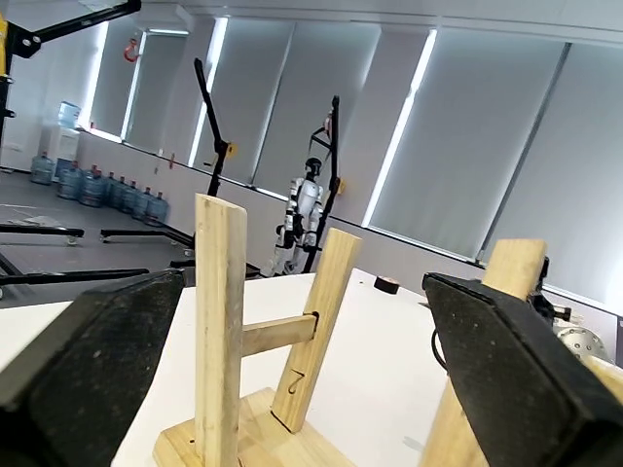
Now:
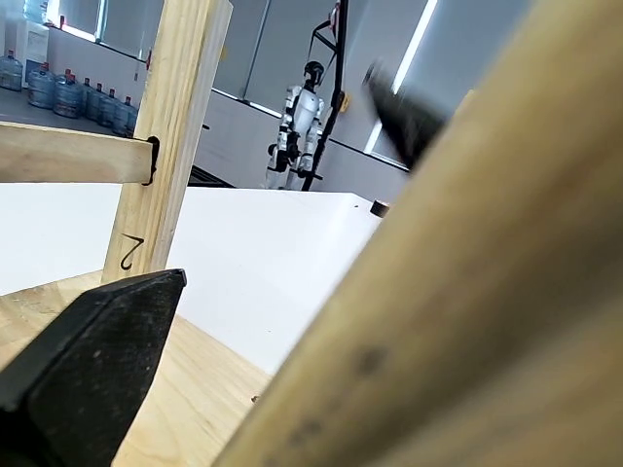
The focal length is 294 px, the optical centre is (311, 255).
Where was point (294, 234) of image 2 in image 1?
hidden
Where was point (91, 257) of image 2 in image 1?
[181, 358]
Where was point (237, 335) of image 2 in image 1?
hidden
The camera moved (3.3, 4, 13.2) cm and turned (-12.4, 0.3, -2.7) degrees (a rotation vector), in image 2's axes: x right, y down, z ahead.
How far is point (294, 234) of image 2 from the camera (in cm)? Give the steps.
In image 1: hidden, so can't triangulate
Depth ~ 57.9 cm
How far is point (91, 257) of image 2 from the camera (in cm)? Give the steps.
In image 1: (181, 358)
Lens distortion: small
Without the rotation = (181, 358) rotated by (12.4, -0.3, 2.7) degrees = (182, 285)
Disparity in x = 182 - 91 = 91 px
Pixels from centre = 182 - 311 = -129 px
Depth = (focal length * move right - pixels from centre * move ahead) / disparity = (294 * 3.3 - (-129) * 13.2) / 91 = (970.2 - (-1702.8)) / 91 = 2673 / 91 = 29.4 cm
